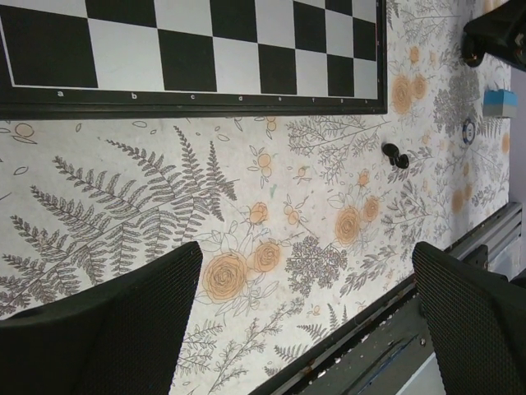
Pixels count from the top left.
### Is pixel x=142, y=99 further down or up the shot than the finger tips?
In the shot, pixel x=142, y=99 appears further up.

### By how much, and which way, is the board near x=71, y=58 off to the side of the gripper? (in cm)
Roughly 12.2cm left.

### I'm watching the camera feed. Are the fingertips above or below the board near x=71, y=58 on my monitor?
In the image, the fingertips are below the board near x=71, y=58.

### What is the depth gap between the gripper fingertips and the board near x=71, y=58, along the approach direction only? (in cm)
8.9cm or so.

